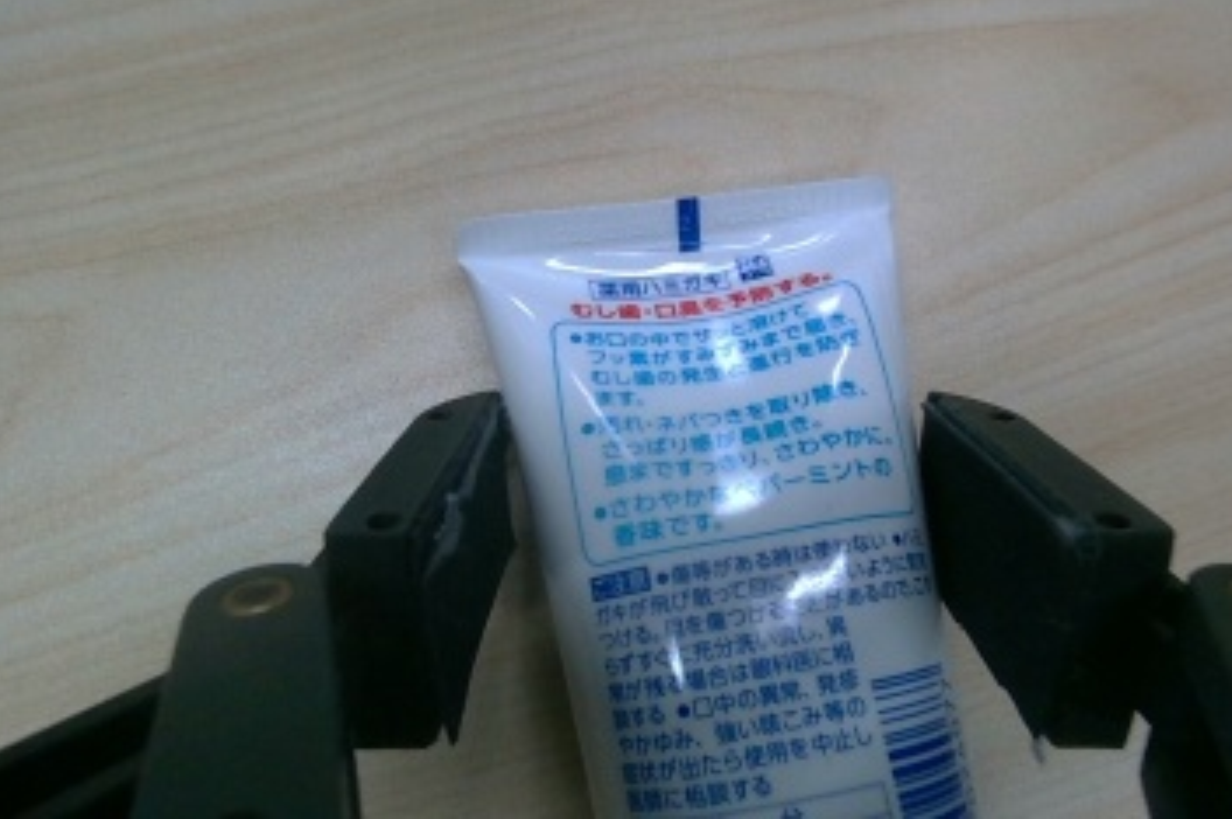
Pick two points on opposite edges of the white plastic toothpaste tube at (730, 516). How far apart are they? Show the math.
Actual size ≈ 4.3 cm
Endpoints: (539, 543), (917, 490)
Size in pixels = √((917 − 539)² + (543 − 490)²) = 382 px
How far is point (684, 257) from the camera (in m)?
0.10
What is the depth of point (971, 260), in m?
0.12
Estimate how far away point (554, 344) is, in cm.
9.8
